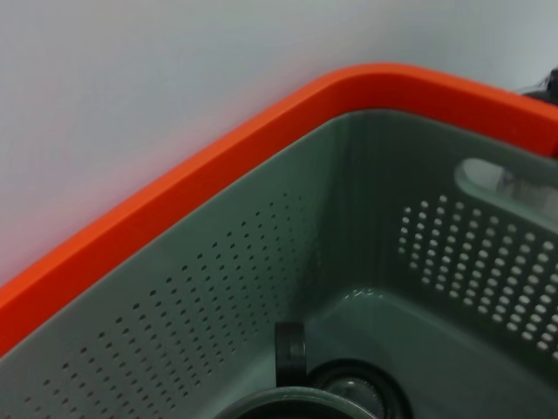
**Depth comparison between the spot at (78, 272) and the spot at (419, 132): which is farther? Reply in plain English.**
The spot at (419, 132) sits farther back.

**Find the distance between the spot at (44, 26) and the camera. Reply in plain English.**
Close to 17.0 cm.

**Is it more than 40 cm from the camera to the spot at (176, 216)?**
no

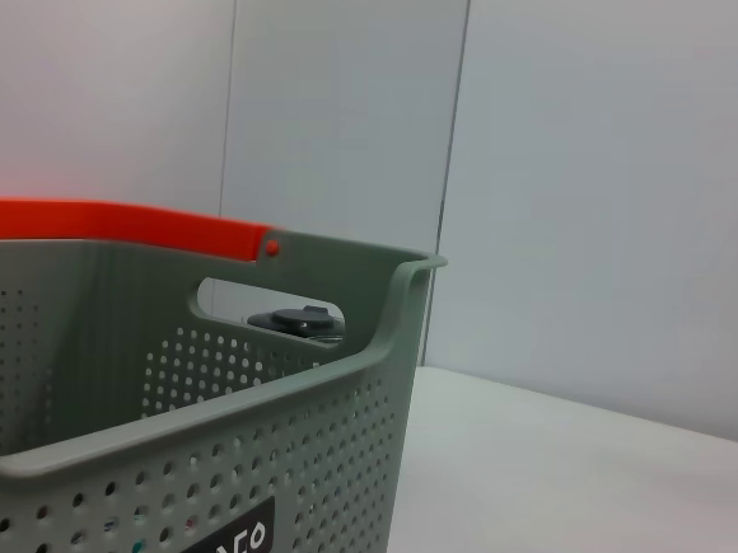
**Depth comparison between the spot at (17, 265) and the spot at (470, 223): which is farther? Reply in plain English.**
The spot at (470, 223) sits farther back.

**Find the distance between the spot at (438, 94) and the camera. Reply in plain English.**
Close to 86.9 cm.

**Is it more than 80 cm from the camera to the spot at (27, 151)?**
no

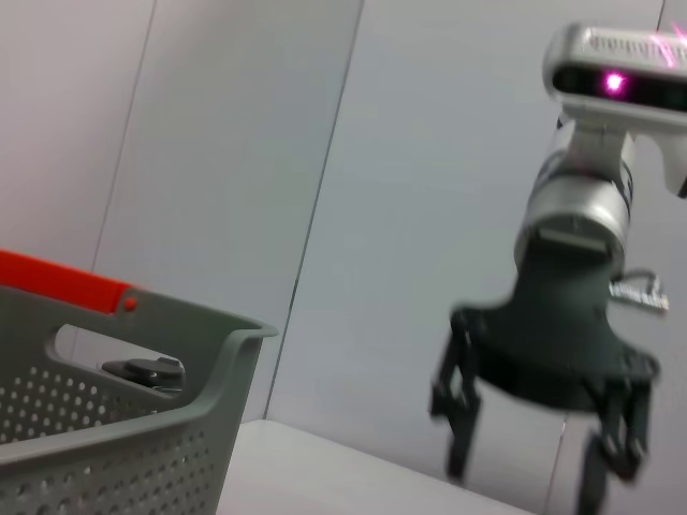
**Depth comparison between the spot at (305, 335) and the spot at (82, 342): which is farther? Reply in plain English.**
The spot at (305, 335) sits farther back.

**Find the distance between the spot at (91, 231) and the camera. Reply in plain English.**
Close to 56.3 cm.

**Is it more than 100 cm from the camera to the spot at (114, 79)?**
no

